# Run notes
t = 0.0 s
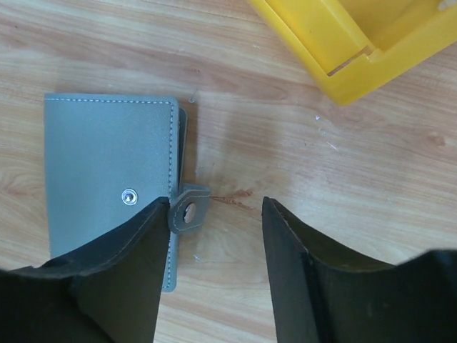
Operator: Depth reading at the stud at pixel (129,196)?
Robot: Approximately 15.6 centimeters.
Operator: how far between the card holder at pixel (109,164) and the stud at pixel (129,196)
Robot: My estimate is 1.9 centimeters.
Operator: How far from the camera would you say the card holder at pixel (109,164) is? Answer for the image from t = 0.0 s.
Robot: I'd say 15.5 centimeters.
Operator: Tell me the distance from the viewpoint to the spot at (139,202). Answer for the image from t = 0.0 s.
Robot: 15.7 centimeters, roughly.
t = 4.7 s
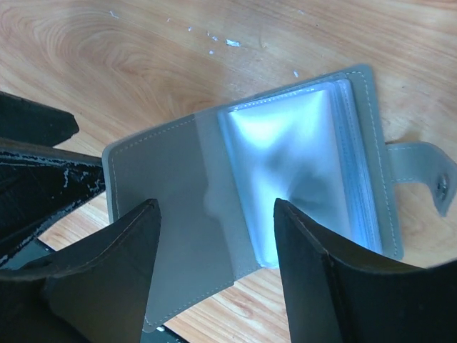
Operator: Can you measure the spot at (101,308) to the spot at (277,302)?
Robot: 15.4 centimeters
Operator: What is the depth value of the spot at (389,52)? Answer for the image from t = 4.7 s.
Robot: Depth: 14.6 centimeters.
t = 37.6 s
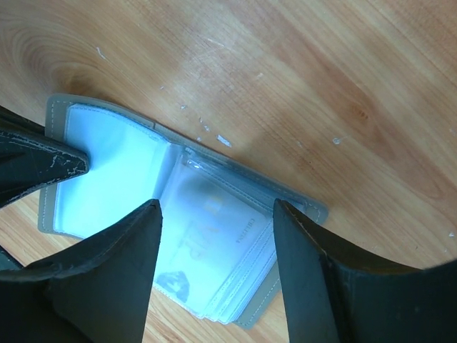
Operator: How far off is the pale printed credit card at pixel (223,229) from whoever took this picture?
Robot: Roughly 16.9 centimeters.
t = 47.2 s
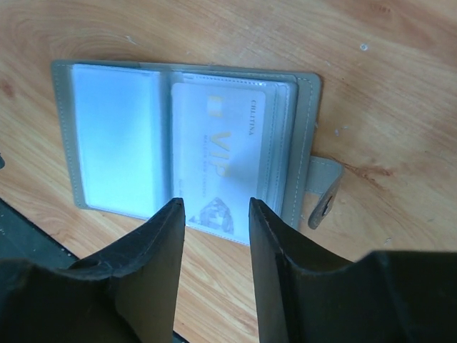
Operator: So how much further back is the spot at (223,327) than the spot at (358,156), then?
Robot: The spot at (223,327) is farther by 7.9 centimeters.
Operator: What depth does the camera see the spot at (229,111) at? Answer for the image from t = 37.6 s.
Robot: The spot at (229,111) sits about 15.0 centimeters away.
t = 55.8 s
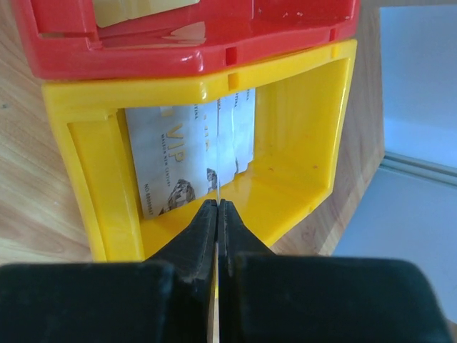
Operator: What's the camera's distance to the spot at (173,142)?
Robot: Its depth is about 19.8 centimeters.
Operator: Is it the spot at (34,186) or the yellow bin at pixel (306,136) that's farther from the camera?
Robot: The yellow bin at pixel (306,136) sits farther back.
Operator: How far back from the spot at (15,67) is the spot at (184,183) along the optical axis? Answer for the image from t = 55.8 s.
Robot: Approximately 8.7 centimeters.
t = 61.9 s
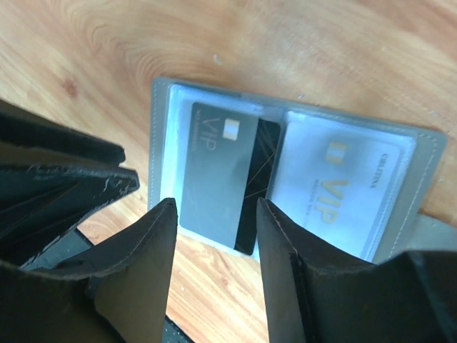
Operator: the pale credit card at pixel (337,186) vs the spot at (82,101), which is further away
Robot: It would be the spot at (82,101).
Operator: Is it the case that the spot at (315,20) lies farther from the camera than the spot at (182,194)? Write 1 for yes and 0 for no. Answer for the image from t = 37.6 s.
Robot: 0
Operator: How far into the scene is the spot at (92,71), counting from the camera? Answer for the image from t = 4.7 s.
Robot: 19.9 centimeters from the camera.
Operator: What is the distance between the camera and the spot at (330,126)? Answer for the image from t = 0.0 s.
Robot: The camera is 16.7 centimeters from the spot at (330,126).
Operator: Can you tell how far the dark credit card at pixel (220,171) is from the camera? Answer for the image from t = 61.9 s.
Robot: I'd estimate 18.4 centimeters.
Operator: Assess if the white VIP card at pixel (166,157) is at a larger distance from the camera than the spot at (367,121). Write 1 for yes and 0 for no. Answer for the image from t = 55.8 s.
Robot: 0
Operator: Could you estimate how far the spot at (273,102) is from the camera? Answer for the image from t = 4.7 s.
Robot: Somewhere near 15.2 centimeters.
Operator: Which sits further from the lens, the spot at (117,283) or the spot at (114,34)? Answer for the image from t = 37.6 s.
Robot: I think the spot at (114,34).
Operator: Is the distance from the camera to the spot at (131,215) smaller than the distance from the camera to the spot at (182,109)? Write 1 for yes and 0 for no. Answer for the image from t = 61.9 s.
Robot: 0
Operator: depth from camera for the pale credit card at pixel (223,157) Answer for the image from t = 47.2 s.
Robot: Somewhere near 17.0 centimeters.
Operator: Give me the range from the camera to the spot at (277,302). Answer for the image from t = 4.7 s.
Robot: 20.3 centimeters or so.
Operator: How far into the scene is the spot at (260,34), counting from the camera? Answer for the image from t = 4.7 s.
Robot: It's roughly 16.1 centimeters from the lens.
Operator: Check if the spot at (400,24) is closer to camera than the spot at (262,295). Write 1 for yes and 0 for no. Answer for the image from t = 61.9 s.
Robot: 1
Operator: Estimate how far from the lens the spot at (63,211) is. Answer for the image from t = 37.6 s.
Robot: The spot at (63,211) sits about 19.6 centimeters away.
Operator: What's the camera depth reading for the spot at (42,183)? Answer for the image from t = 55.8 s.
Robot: Depth: 15.5 centimeters.
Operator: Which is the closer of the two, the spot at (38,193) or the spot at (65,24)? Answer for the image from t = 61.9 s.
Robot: That's the spot at (38,193).
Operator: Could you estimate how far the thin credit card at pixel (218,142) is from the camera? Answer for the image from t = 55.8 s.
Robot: The thin credit card at pixel (218,142) sits about 22.8 centimeters away.
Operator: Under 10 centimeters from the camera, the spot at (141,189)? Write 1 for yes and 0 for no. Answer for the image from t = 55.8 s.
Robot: 0
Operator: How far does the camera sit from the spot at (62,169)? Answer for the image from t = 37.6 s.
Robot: Close to 16.4 centimeters.
